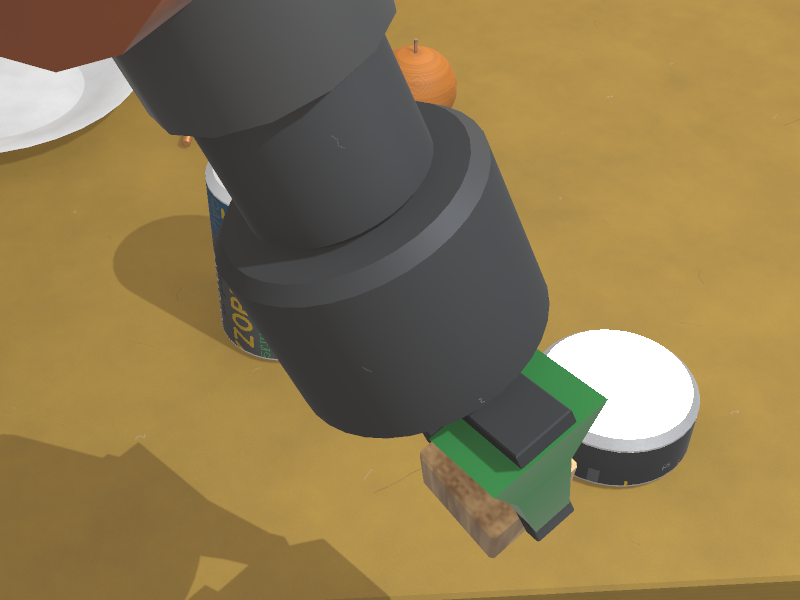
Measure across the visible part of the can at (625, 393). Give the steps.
Actual size ~ 8.4 cm
Endpoints: (610, 330), (648, 482)
Size in pixels = sqrt((648 - 610)**2 + (482 - 330)**2) = 157 px
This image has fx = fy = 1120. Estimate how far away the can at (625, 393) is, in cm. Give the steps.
Depth = focal length * actual size / size in pixels = 1120 * 8.4 / 157 = 59.9 cm
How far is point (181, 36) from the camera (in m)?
0.239
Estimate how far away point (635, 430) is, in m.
0.547
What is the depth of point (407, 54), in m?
0.770
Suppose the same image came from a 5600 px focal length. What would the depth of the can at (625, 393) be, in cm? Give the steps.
Depth = focal length * actual size / size in pixels = 5600 * 8.4 / 157 = 299.6 cm
